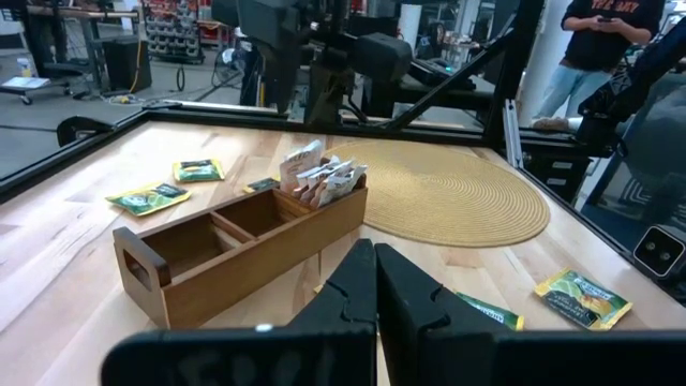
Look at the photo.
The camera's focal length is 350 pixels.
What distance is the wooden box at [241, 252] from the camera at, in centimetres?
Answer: 27.7 cm
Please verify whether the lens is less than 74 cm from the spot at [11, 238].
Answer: yes
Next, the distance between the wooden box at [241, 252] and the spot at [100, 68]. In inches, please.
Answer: 156.3 in
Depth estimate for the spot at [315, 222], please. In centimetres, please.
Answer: 34.4 cm
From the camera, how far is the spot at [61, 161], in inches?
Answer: 18.9 in
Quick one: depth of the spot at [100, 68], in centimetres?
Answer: 327.8 cm
